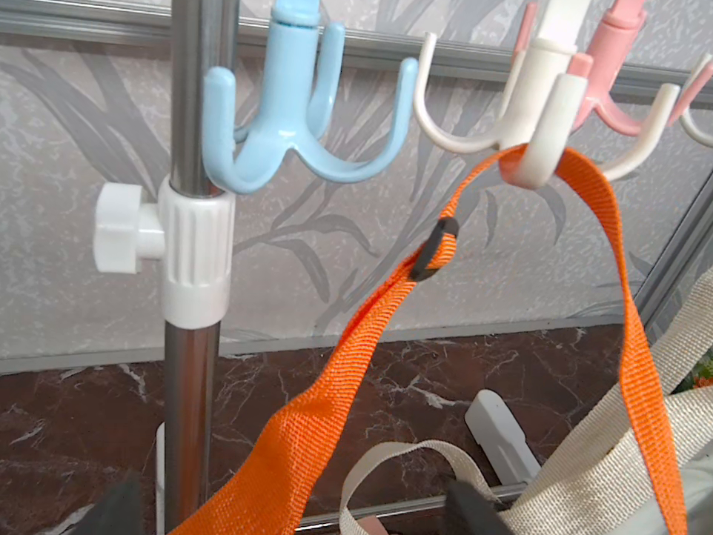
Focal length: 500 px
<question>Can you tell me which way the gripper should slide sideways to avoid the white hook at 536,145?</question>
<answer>left</answer>
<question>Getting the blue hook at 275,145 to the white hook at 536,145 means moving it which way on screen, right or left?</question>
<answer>right</answer>
